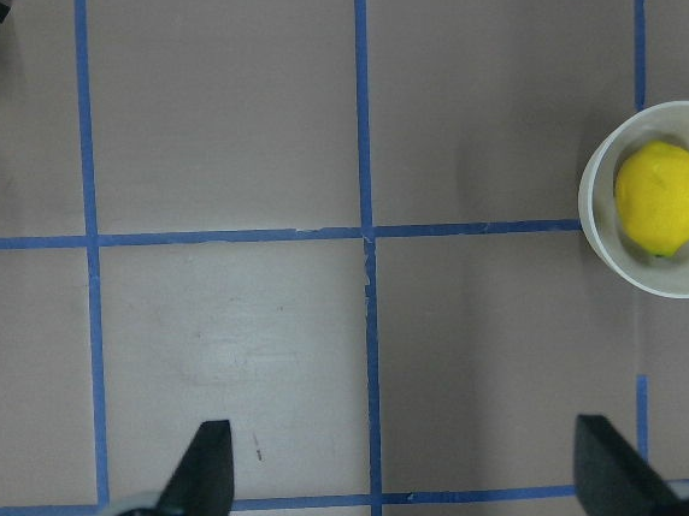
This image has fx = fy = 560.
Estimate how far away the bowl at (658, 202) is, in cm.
44.5
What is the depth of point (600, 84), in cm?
48.7
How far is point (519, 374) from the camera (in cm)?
50.8
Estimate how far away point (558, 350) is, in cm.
50.7
